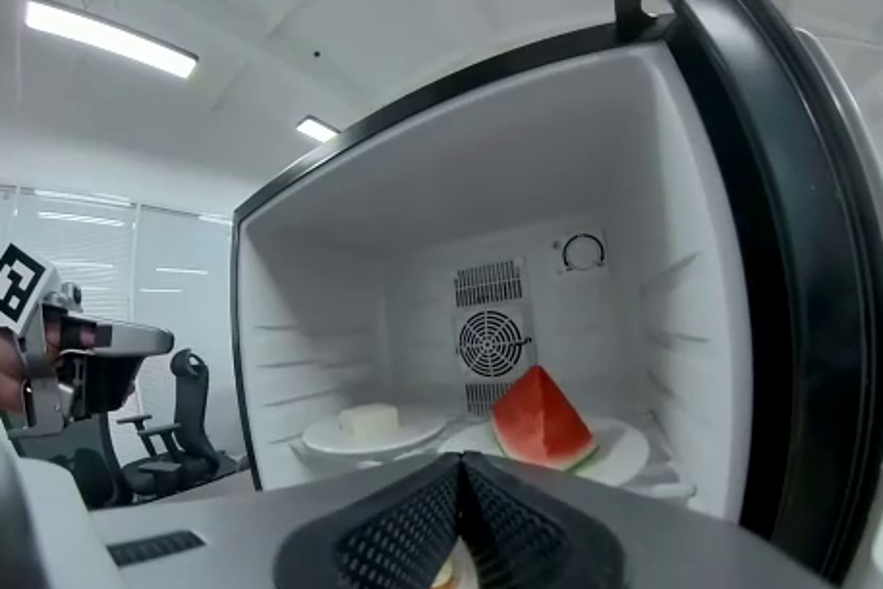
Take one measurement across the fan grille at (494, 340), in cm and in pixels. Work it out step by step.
Actual span ≈ 8.4 cm
Opposite edges: (468, 367), (513, 322)
Span in pixels = √((513 − 468)² + (367 − 322)²) = 64 px
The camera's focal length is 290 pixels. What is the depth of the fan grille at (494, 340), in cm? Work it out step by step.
Depth = focal length × actual span ÷ span in pixels = 290 × 8.4 ÷ 64 = 38.1 cm
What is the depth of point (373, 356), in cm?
41.2
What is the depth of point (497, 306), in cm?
36.6
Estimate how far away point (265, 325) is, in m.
0.27
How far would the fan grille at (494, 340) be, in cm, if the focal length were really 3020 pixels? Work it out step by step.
Depth = focal length × actual span ÷ span in pixels = 3020 × 8.4 ÷ 64 = 396.4 cm
